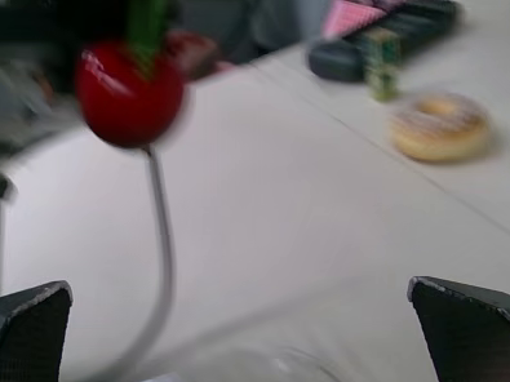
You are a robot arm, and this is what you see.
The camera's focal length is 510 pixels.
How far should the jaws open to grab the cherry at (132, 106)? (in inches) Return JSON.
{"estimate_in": 1.1}
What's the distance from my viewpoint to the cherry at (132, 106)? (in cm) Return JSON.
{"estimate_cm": 13.2}
